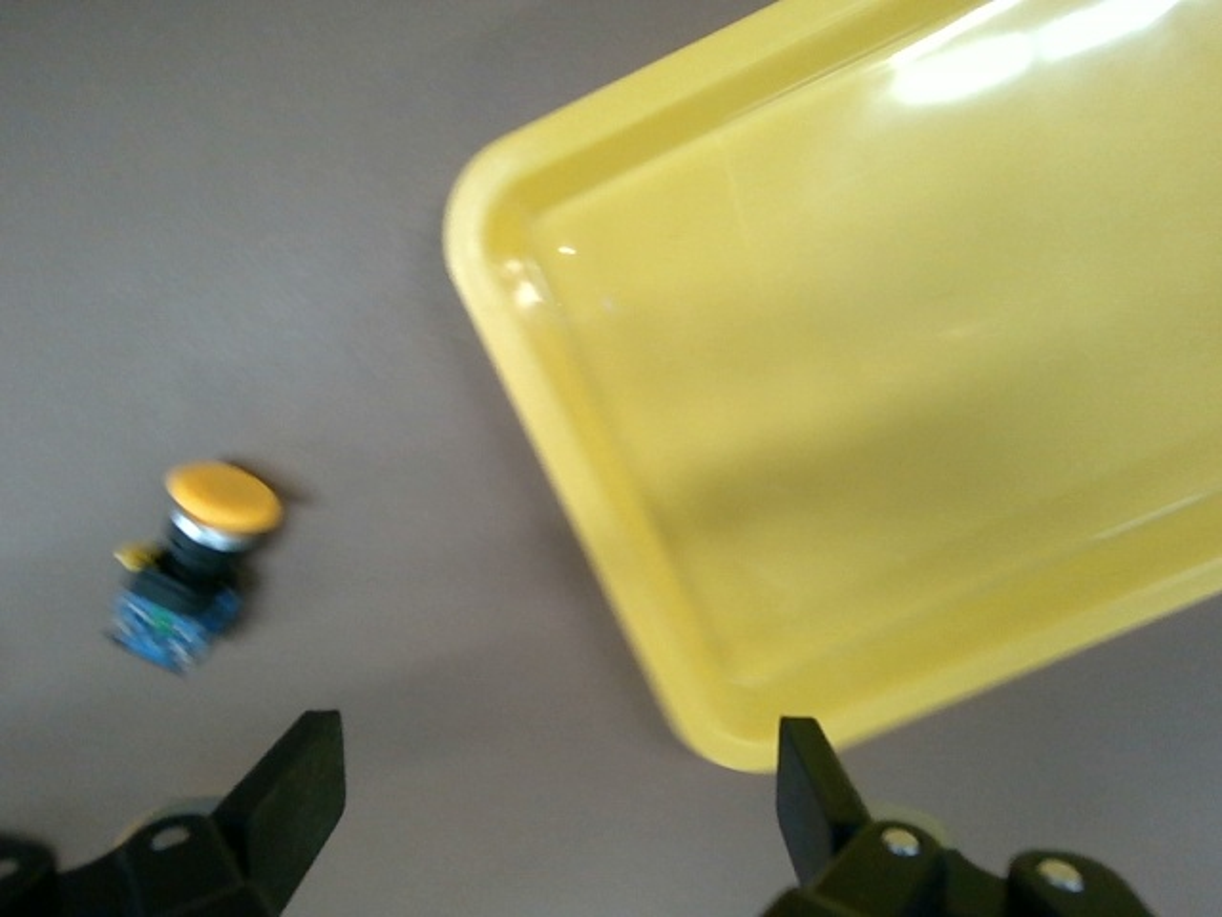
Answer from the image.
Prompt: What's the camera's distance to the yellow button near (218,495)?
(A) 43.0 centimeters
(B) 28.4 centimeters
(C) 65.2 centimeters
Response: (B)

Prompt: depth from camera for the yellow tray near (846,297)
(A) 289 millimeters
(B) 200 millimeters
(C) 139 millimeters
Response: (A)

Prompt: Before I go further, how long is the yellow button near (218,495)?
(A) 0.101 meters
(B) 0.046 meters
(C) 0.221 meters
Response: (B)

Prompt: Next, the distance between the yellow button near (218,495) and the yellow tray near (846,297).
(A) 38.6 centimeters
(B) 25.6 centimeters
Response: (B)

